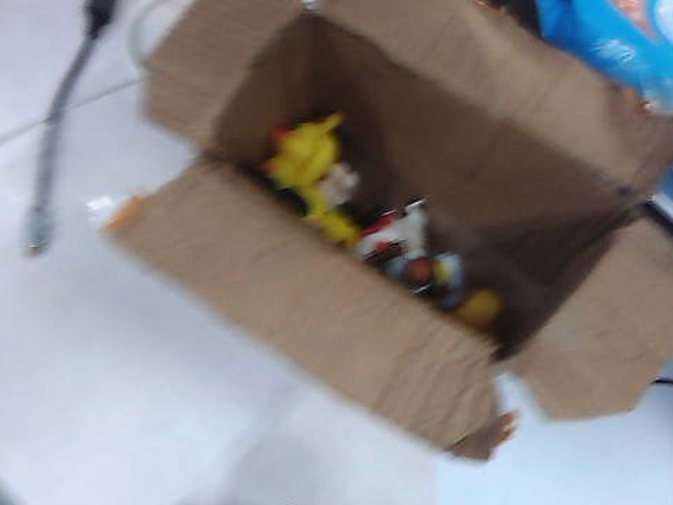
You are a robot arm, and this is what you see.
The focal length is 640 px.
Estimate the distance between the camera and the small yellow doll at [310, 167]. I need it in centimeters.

38.7

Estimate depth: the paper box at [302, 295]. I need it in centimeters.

29.7

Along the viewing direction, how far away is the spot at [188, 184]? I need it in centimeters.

31.0

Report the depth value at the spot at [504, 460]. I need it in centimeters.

40.8

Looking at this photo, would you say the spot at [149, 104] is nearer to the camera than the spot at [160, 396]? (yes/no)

yes

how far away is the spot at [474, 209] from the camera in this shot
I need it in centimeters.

39.8

